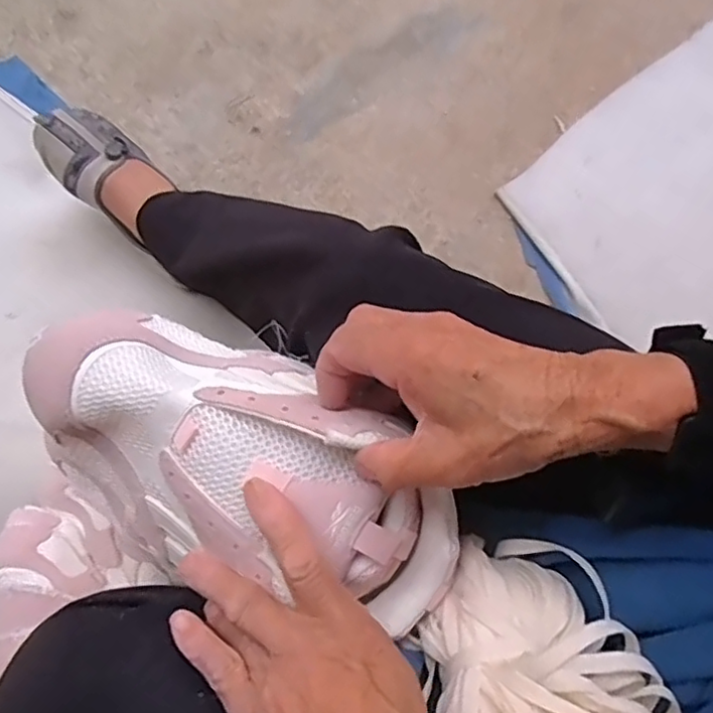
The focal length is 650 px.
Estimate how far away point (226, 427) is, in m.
0.299
